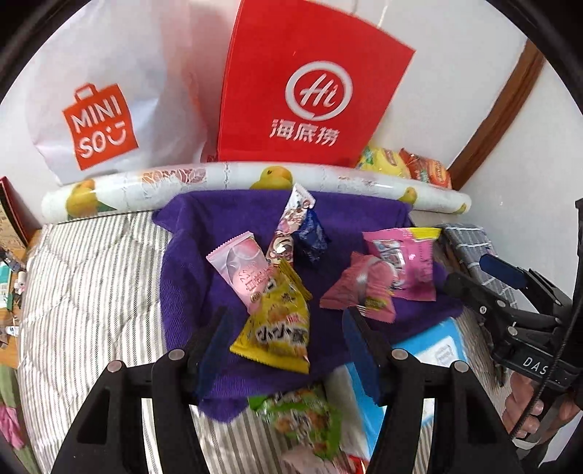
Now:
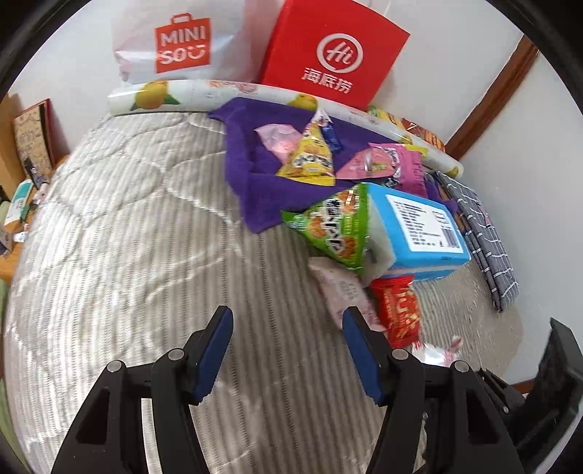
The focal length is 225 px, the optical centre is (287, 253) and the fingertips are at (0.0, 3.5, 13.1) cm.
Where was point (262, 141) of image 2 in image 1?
[217, 272]
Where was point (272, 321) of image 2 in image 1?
out of view
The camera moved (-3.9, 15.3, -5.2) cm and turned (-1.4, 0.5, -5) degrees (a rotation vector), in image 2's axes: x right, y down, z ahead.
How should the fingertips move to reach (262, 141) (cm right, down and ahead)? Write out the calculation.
Match in image 1: (217, 272)
Lens distortion: too large to triangulate
Depth ≈ 26.7 cm
Right of the camera ≈ -3.3 cm
Down from the camera ≈ -14.7 cm
Offset = (right, down, depth) - fingertips = (-3.3, -14.7, 26.7) - (0.0, 3.5, 13.1) = (-3.3, -18.2, 13.6) cm
If I closed now, would that point be between the fingertips? no
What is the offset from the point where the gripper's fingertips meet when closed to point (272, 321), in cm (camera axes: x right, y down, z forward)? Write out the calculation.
Match in image 1: out of view, so can't triangulate
Depth ≈ 16.2 cm
Right of the camera ≈ -1.1 cm
Down from the camera ≈ 5.1 cm
Offset = (right, down, depth) - fingertips = (-1.1, 5.1, 16.2) - (0.0, 3.5, 13.1) = (-1.1, 1.6, 3.1) cm
If I closed now, would that point be between the fingertips? no
